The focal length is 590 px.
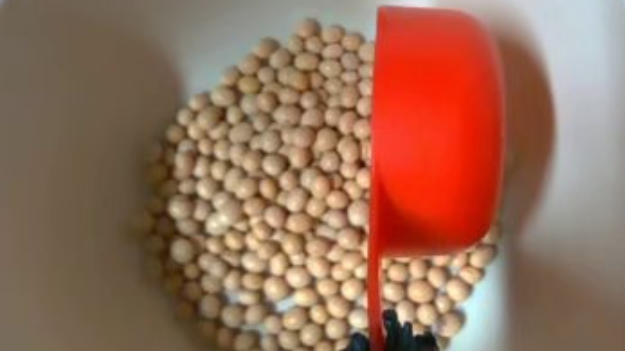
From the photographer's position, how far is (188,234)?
0.607 feet

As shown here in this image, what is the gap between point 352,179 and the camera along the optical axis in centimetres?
18.0

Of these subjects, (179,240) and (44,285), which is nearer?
(44,285)

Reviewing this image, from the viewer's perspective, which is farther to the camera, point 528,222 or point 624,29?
point 528,222

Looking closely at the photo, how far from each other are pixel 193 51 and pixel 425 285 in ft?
0.341

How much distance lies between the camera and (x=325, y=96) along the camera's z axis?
18.8 cm

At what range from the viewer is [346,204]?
0.178 meters

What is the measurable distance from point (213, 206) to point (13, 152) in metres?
0.058

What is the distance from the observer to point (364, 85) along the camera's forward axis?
186mm

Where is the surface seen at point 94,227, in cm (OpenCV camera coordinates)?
(-6.1, 1.5, 17.2)

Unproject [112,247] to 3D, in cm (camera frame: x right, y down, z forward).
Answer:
(-5.7, 2.1, 17.6)

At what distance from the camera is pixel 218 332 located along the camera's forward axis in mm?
179

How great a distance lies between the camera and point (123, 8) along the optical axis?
0.165 m

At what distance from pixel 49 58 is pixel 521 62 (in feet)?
0.408

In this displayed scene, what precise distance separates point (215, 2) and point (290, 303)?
0.095m

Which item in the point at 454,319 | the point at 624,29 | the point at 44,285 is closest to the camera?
the point at 624,29

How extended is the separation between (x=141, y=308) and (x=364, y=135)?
8.4 cm

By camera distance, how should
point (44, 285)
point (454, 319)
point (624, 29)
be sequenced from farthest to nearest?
point (454, 319) > point (44, 285) > point (624, 29)

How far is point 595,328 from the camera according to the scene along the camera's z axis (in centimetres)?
13.2

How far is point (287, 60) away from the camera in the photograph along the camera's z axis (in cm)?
19.3

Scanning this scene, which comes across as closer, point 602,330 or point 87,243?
point 602,330

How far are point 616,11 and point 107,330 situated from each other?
0.493 feet

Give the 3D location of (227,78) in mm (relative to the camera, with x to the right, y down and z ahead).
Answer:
(-27, -31, 194)
